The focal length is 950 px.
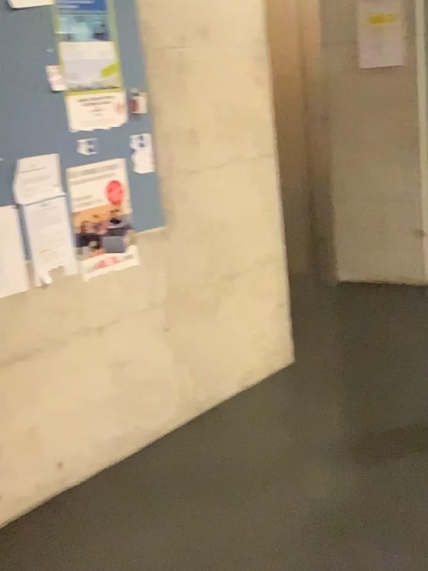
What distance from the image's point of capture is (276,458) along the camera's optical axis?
11.7 ft

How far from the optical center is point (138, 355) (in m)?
3.75

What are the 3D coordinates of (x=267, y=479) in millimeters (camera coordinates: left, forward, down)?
(-193, 3394, 700)

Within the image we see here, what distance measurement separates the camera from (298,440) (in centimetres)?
372

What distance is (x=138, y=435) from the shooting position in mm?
3774

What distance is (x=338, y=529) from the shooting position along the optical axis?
118 inches

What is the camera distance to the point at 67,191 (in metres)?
3.41

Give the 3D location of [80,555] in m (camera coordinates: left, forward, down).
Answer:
(0.41, 2.99, 0.85)

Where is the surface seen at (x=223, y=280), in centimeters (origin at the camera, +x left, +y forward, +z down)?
(-4, 418, -2)

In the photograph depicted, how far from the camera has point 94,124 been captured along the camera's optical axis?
349 cm

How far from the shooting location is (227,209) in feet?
13.7

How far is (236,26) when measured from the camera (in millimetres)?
4125
